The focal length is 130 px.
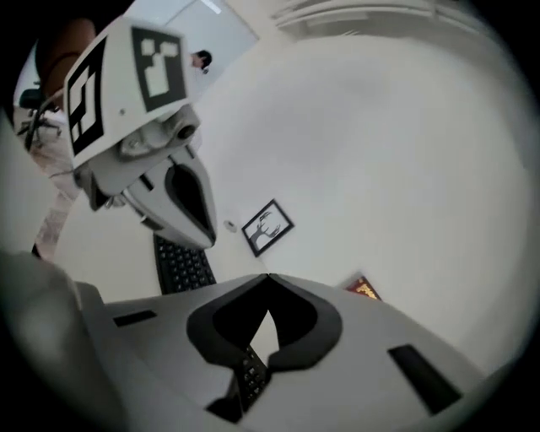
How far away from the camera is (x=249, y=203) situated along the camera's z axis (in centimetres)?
60.2

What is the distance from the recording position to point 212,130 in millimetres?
1102

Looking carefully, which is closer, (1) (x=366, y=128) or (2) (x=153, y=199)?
(2) (x=153, y=199)

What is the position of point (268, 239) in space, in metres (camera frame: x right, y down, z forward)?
(-0.003, 0.095, 0.487)

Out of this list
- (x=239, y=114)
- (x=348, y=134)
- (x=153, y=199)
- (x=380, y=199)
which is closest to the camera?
(x=153, y=199)

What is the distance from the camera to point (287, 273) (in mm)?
438

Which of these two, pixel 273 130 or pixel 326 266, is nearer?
pixel 326 266

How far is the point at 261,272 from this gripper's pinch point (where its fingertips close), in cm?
37.3

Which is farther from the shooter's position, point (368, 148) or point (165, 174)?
point (368, 148)

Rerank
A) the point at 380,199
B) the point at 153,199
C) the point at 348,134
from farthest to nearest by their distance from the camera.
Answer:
1. the point at 348,134
2. the point at 380,199
3. the point at 153,199

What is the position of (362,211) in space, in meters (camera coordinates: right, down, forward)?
(0.291, -0.011, 0.348)

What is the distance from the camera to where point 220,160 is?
84.5 centimetres

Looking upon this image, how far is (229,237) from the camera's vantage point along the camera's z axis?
458mm

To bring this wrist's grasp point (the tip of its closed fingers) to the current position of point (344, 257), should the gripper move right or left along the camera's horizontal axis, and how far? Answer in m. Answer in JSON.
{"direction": "right", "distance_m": 0.240}

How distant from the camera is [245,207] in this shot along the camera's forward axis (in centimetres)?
61.2

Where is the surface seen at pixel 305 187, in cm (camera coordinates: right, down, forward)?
(13.5, -10.3, 46.9)

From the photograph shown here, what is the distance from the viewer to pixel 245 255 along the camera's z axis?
0.452m

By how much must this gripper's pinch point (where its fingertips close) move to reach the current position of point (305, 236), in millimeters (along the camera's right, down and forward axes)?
(134, 24, 327)

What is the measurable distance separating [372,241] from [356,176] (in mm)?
217

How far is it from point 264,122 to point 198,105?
1658 millimetres

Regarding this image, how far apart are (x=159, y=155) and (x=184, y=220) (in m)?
0.062

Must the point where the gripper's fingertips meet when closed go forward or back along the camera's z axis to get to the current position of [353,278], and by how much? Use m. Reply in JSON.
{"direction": "forward", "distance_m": 0.216}

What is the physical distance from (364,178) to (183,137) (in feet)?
1.556

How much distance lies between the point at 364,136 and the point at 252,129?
63.6cm

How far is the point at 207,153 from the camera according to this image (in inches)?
40.06

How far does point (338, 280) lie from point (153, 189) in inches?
18.29

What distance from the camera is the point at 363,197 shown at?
0.352 metres
